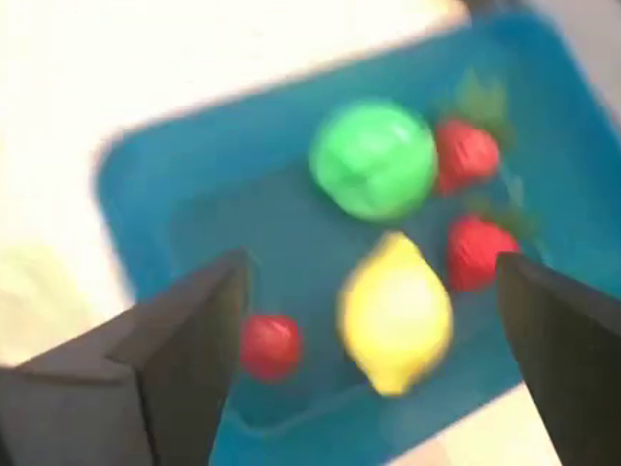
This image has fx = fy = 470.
Suppose the wrist-camera picture is spun 180 degrees. Of the yellow lemon or the blue tupperware, which ends up closer to the image's top? -> the yellow lemon
From the camera's view, which side of the yellow lemon faces away from the blue tupperware, left or right, so a sideways reach there won't hit the blue tupperware? -> right
After spinning the image a half circle, would the blue tupperware lie left or right of centre? -> right
Printing this photo line by line beginning at the top, would the blue tupperware start printing earlier than the yellow lemon? -> yes
